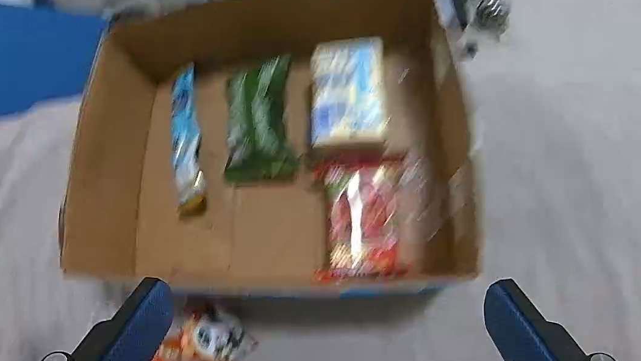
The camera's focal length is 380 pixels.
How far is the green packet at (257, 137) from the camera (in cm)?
38.3
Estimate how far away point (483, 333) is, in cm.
29.6
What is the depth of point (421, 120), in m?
0.361
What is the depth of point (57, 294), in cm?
37.3
